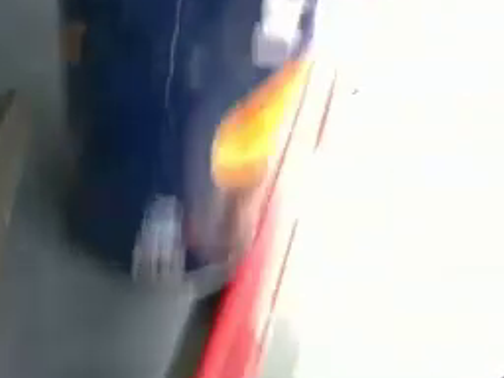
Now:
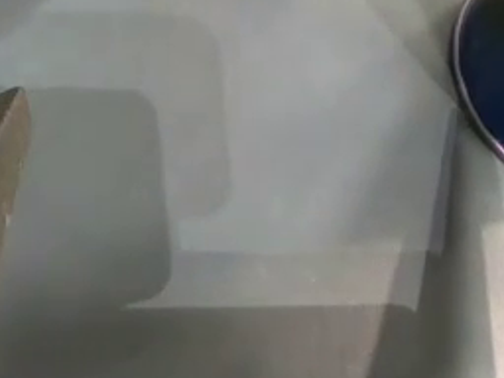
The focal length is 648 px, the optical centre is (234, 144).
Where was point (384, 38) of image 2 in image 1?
[33, 178]
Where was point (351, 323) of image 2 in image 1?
[20, 363]
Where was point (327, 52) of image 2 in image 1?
out of view
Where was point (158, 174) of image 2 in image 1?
out of view
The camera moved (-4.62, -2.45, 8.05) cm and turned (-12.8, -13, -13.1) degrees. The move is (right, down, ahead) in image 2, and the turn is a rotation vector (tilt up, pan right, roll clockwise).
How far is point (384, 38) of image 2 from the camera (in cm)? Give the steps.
Same point in image 1: (33, 178)
Lens distortion: small
With the camera's turn undone = (33, 178) rotated by (12.8, 13, 13.1) degrees = (197, 5)
Parallax in x = 197 - 384 = -187 px
Pixels from centre = 197 - 234 = -37 px
Depth = (focal length · move right - pixels from centre · move ahead) / parallax = (648 · (-4.62) - (-37) · 8.05) / (-187) = (-2993.76 - (-297.85)) / (-187) = -2695.91 / (-187) = 14.4 cm
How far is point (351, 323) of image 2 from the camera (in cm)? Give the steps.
Same point in image 1: (20, 363)
Lens distortion: small
With the camera's turn undone = (20, 363) rotated by (12.8, 13, 13.1) degrees = (155, 172)
Parallax in x = 155 - 351 = -196 px
Pixels from centre = 155 - 234 = -79 px
Depth = (focal length · move right - pixels from centre · move ahead) / parallax = (648 · (-4.62) - (-79) · 8.05) / (-196) = (-2993.76 - (-635.95)) / (-196) = -2357.81 / (-196) = 12.0 cm
